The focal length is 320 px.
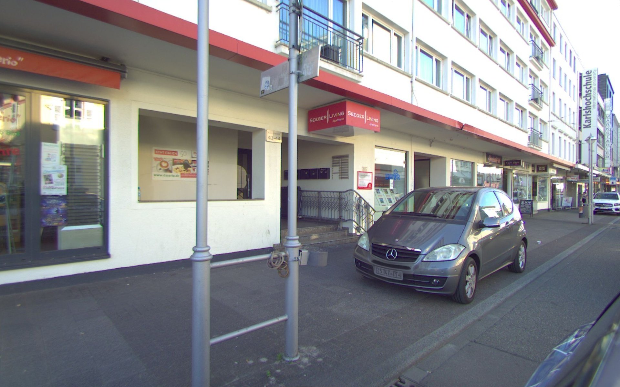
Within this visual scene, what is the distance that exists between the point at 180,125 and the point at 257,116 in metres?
2.20

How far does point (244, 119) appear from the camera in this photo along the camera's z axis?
663 centimetres

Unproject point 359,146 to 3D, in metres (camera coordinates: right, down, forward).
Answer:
(1.55, -1.19, 9.19)

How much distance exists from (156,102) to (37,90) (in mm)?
1555

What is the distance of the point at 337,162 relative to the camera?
950 cm

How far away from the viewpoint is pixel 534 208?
19602mm

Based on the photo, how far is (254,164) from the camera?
732cm

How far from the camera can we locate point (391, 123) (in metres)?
9.56

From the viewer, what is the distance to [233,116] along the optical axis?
252 inches

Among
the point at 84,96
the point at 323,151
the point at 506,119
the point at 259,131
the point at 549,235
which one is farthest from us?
the point at 506,119

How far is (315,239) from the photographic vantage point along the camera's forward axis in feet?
26.9

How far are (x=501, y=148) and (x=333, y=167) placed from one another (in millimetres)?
10457

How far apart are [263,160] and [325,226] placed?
2892 mm

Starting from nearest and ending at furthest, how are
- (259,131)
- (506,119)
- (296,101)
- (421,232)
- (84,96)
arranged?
(296,101) < (421,232) < (84,96) < (259,131) < (506,119)

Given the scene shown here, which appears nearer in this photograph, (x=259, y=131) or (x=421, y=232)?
(x=421, y=232)

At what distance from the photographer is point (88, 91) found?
4833 millimetres

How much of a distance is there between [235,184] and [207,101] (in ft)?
21.8

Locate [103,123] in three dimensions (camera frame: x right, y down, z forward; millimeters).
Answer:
(-3228, -1013, 5107)

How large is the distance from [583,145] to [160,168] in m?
44.1

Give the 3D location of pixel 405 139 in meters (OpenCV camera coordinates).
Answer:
(3.34, -1.63, 10.80)

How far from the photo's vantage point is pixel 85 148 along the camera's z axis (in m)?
4.98

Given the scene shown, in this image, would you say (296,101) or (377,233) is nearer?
(296,101)

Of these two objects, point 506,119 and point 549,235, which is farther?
point 506,119
